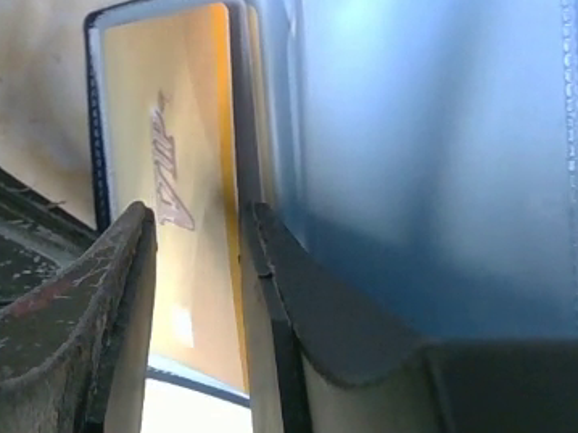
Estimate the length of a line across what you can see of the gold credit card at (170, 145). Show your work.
Actual size: about 8.4 cm
Opposite edges: (164, 17), (181, 363)
Size in the image = sqrt((181 - 164)^2 + (363 - 17)^2) = 346 px
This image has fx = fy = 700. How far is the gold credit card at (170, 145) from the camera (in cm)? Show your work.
Depth = focal length * actual size / size in the image = 700 * 8.4 / 346 = 17.0 cm
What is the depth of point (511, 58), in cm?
11.4
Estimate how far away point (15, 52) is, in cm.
22.7
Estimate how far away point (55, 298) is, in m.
0.09
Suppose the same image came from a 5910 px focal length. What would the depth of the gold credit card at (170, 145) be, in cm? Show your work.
Depth = focal length * actual size / size in the image = 5910 * 8.4 / 346 = 143.5 cm
